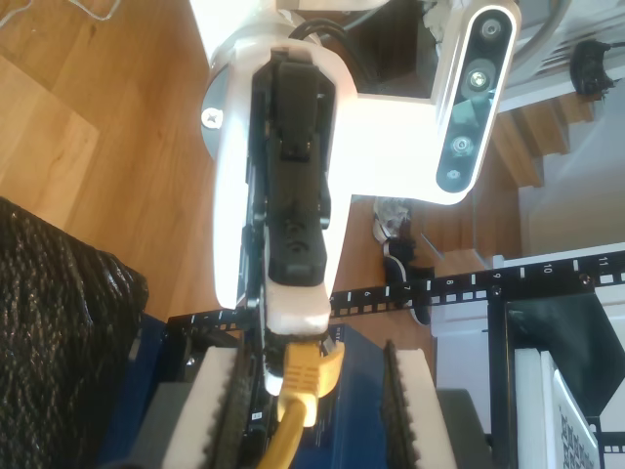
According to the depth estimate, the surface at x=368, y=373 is 0.6 m from the camera.
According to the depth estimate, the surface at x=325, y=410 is 0.6 m from the camera.
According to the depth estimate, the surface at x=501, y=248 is 3.9 m from the camera.
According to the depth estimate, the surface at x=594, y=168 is 4.1 m from the camera.
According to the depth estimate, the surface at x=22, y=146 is 0.7 m from the camera.
